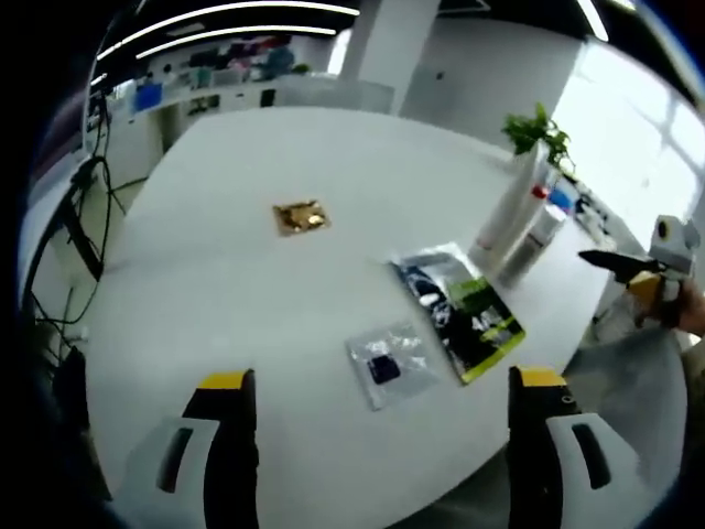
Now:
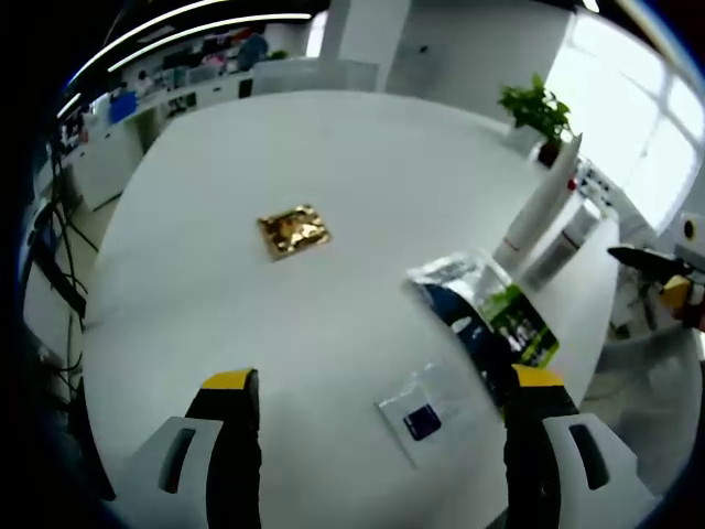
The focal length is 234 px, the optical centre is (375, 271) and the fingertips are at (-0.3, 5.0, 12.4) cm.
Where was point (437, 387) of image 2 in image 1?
[401, 343]
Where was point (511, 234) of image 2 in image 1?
[482, 234]
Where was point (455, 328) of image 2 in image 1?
[423, 301]
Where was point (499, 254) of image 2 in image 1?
[472, 252]
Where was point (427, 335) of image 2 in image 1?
[398, 303]
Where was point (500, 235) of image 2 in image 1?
[474, 235]
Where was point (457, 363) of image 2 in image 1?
[421, 328]
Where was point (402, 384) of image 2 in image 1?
[370, 335]
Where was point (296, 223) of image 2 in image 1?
[304, 212]
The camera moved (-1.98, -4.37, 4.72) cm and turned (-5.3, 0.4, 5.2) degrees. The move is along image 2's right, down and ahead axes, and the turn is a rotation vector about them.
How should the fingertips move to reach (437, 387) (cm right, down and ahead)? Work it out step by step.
Match in image 1: (401, 343)
Lens distortion: too large to triangulate
Depth by eye ≈ 15.3 cm
Right of the camera ≈ 4.6 cm
Down from the camera ≈ 8.5 cm
From the fingertips = (right, down, depth) - fingertips = (4.6, 8.5, 15.3) - (-0.3, 5.0, 12.4) = (4.9, 3.5, 2.9) cm
Would closing now pinch that exact spot? no
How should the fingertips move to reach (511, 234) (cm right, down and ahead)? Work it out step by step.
Match in image 1: (482, 234)
Lens distortion: too large to triangulate
Depth by eye ≈ 22.2 cm
Right of the camera ≈ 14.9 cm
Down from the camera ≈ -4.0 cm
From the fingertips = (right, down, depth) - fingertips = (14.9, -4.0, 22.2) - (-0.3, 5.0, 12.4) = (15.2, -9.0, 9.8) cm
Would closing now pinch that exact spot? no
